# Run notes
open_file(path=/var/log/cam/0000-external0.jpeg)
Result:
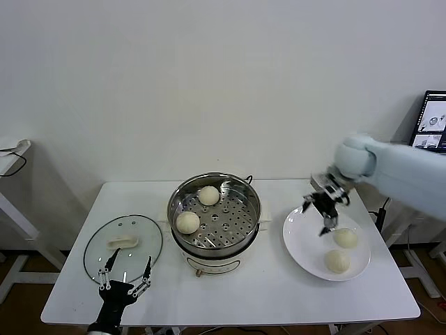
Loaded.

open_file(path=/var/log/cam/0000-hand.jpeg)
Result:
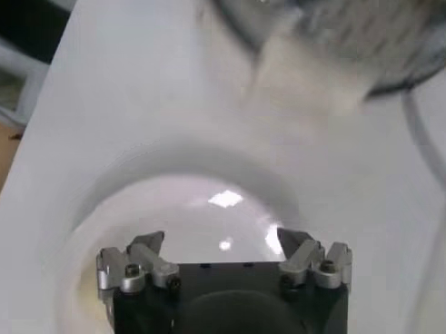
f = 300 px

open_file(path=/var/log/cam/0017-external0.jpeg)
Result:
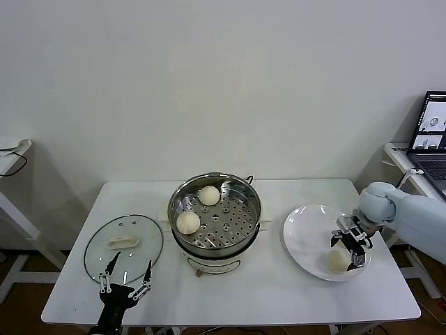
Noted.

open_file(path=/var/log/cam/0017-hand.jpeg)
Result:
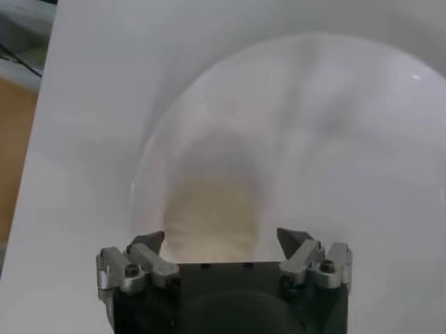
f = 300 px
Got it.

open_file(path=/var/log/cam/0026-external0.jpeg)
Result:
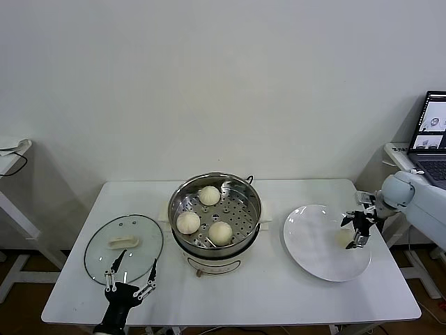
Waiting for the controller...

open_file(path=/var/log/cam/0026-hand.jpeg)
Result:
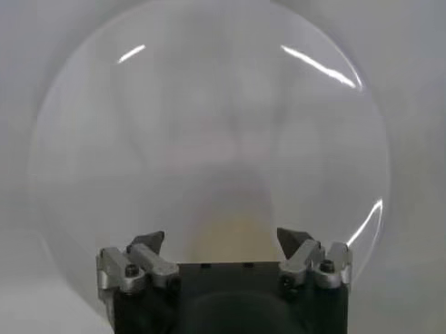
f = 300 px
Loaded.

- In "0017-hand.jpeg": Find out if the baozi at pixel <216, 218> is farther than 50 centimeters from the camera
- no
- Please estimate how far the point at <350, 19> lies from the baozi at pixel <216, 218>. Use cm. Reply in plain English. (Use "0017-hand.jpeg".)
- The baozi at pixel <216, 218> lies at a distance from the point at <350, 19> of about 21.4 centimeters.
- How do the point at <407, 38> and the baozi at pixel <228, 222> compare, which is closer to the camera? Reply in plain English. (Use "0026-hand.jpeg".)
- Between the point at <407, 38> and the baozi at pixel <228, 222>, the lens is nearest to the baozi at pixel <228, 222>.
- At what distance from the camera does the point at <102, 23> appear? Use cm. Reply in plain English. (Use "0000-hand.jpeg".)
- The point at <102, 23> is at a depth of 39.9 centimeters.
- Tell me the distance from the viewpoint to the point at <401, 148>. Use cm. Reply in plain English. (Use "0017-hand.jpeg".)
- The camera depth at the point at <401, 148> is 26.4 centimeters.
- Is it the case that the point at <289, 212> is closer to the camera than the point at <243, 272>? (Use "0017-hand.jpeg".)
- no
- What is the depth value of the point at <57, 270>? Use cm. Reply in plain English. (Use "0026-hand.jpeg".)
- The z-distance from the camera to the point at <57, 270> is 26.3 centimeters.
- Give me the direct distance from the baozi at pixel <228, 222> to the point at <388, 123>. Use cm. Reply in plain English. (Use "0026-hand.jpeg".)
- Going straight from the baozi at pixel <228, 222> to the point at <388, 123> covers 19.4 centimeters.
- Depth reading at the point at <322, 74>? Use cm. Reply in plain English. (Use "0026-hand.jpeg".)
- The camera is separated from the point at <322, 74> by 29.1 centimeters.
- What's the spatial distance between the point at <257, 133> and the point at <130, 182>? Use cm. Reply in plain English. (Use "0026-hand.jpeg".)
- From the point at <257, 133> to the point at <130, 182> it is 13.0 centimeters.
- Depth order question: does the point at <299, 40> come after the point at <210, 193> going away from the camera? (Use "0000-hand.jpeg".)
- no
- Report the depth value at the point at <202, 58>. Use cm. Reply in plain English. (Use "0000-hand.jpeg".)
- The camera sees the point at <202, 58> at a depth of 41.5 centimeters.
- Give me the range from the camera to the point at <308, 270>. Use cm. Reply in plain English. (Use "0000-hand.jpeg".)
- From where the picture was taken, the point at <308, 270> is about 16.0 centimeters away.
